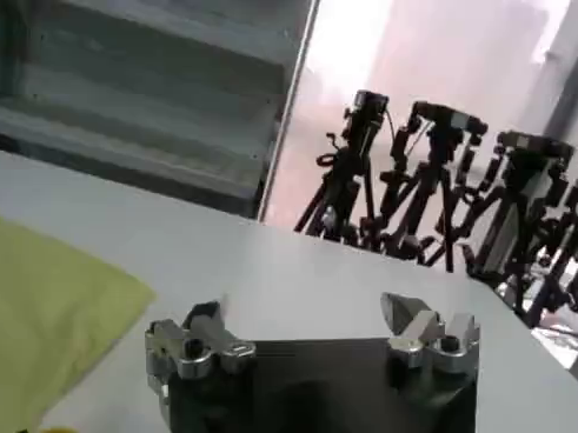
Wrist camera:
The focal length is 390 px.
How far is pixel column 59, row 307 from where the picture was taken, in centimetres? 30.6
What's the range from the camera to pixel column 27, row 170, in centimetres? 56.4
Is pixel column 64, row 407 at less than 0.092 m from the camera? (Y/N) N.
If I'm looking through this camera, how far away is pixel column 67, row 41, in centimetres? 127.9
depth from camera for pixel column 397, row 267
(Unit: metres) 0.581
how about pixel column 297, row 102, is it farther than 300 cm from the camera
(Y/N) N.
